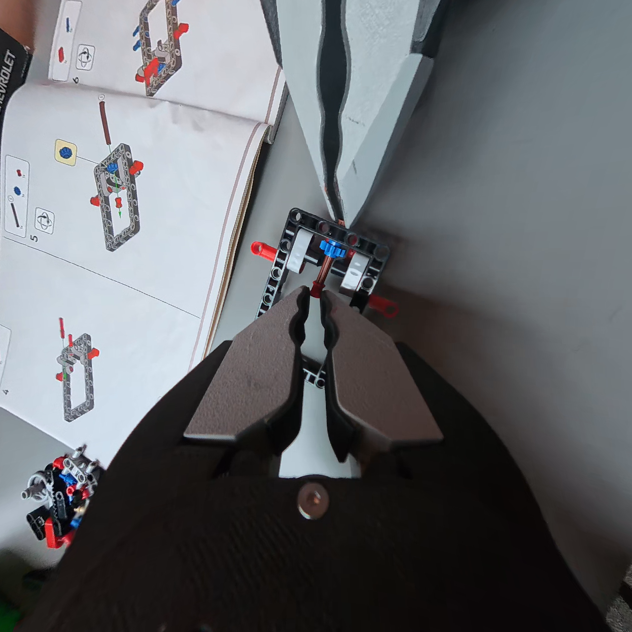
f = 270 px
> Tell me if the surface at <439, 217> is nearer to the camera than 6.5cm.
No.
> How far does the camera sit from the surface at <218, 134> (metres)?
0.163m.
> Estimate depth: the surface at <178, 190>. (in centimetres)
17.5cm.
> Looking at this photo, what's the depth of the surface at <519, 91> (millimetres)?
136mm.
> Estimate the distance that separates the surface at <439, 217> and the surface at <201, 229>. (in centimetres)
14.5cm.
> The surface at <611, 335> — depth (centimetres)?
13.0cm.
